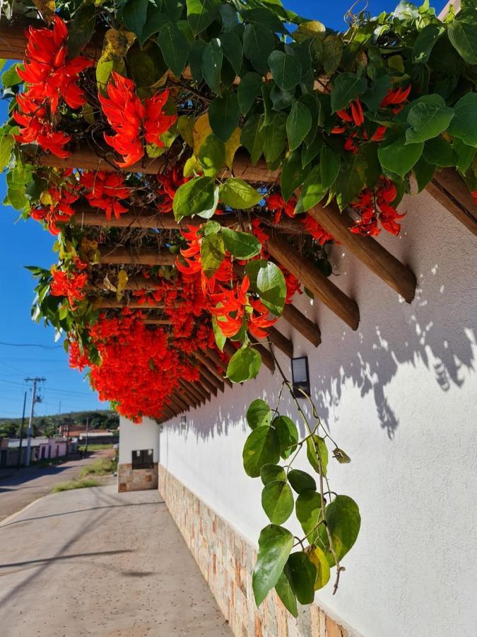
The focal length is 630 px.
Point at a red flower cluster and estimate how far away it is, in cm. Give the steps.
Pixel: (49, 86)
Edge pixels: (42, 147), (57, 15)
Size in pixels = √((57 − 42)² + (147 − 15)²) = 133 px
Real size ≈ 39.3 cm
Distance from the camera = focal length × real size ÷ size in pixels = 630 × 39.3 ÷ 133 = 186.2 cm
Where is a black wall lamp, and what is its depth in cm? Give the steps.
Pixel: (300, 376)
Edge pixels: (300, 356), (301, 397)
Size in pixels = √((301 − 300)² + (397 − 356)²) = 41 px
Real size ≈ 28.6 cm
Distance from the camera = focal length × real size ÷ size in pixels = 630 × 28.6 ÷ 41 = 439.5 cm
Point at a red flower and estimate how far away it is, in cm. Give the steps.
Pixel: (133, 119)
Edge pixels: (114, 71), (143, 155)
Size in pixels = √((143 − 114)² + (155 − 71)²) = 89 px
Real size ≈ 24.9 cm
Distance from the camera = focal length × real size ÷ size in pixels = 630 × 24.9 ÷ 89 = 176.3 cm
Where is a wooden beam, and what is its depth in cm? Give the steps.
Pixel: (152, 164)
Edge pixels: (29, 158), (279, 170)
Size in pixels = √((279 − 29)² + (170 − 158)²) = 250 px
Real size ≈ 108.9 cm
Distance from the camera = focal length × real size ÷ size in pixels = 630 × 108.9 ÷ 250 = 274.4 cm
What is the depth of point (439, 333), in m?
2.828
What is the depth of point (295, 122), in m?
1.723
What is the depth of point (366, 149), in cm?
196.7
